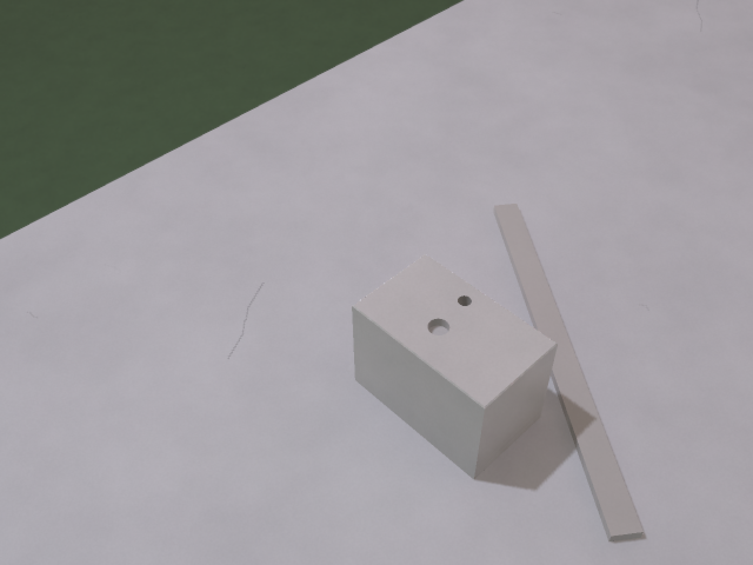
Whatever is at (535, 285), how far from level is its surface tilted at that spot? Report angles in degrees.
0°

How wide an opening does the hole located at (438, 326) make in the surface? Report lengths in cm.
0.8 cm

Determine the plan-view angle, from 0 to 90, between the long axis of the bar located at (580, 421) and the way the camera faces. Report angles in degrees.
7°

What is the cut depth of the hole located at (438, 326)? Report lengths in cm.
0.4 cm

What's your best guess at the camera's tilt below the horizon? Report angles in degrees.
46°

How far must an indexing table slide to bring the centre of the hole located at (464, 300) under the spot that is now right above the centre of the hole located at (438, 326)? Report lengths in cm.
1.7 cm

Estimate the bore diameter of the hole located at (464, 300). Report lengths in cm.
0.5 cm

